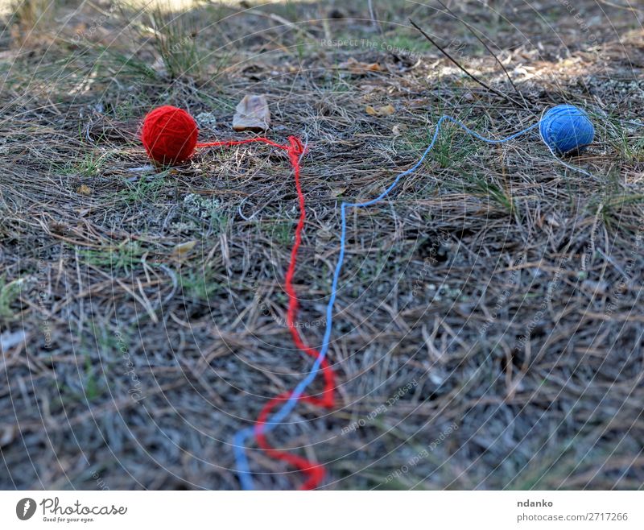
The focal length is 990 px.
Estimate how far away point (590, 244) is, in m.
1.14
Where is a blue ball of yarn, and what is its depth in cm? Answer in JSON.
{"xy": [566, 129], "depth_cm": 128.7}
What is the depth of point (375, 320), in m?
1.09
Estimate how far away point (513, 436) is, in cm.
98.8
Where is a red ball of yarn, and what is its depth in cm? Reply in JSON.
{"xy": [169, 134], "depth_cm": 130.4}
